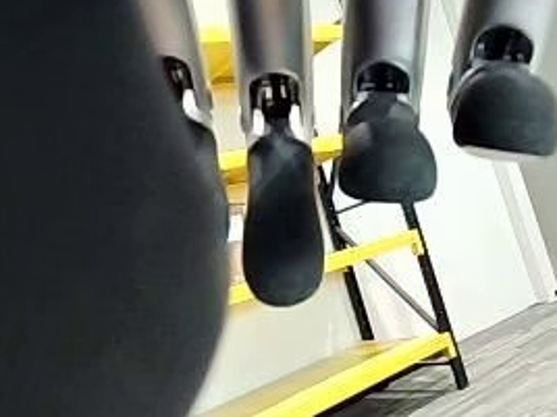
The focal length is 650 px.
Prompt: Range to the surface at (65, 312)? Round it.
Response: 6 cm

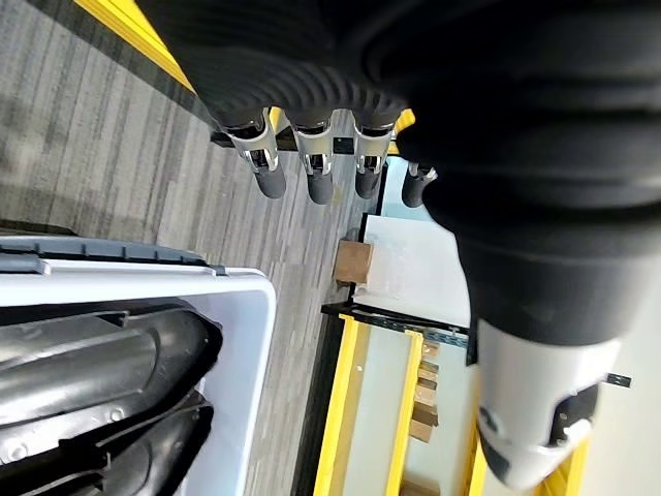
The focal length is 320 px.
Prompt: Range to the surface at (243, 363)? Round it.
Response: 40 cm

